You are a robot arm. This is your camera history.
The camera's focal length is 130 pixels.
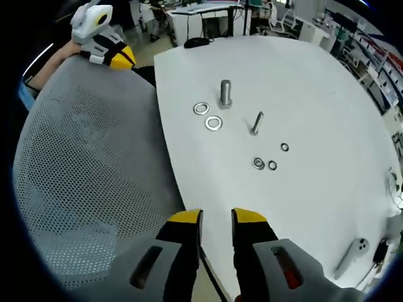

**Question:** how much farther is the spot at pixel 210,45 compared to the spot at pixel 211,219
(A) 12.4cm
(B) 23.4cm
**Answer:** B

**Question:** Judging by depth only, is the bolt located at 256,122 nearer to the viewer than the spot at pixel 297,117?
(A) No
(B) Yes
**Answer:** B

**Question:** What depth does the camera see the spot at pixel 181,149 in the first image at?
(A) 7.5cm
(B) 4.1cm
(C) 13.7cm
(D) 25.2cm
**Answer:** D

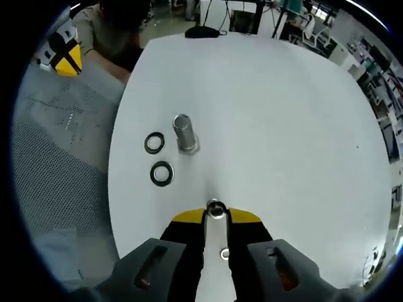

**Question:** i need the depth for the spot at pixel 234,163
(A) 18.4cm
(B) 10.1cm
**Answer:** A

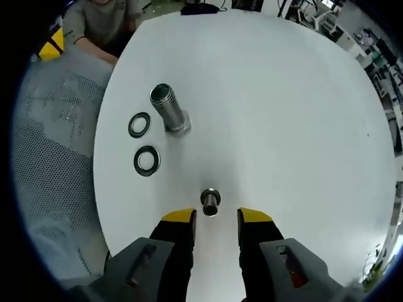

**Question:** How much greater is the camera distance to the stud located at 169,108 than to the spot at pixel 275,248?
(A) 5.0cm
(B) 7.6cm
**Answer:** A

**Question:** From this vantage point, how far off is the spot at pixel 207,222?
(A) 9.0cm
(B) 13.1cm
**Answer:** B

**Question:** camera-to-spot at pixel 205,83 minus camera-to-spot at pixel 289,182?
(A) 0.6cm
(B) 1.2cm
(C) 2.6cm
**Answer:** C

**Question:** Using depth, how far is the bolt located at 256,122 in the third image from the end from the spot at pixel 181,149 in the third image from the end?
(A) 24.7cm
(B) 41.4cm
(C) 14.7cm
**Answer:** C

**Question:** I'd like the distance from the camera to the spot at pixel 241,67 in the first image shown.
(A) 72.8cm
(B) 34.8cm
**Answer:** B

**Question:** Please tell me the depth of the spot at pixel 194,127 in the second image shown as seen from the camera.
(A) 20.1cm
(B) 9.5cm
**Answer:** A

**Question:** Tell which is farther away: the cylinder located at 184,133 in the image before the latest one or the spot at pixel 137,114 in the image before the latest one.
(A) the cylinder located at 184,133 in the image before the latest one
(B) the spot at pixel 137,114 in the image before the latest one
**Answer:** B

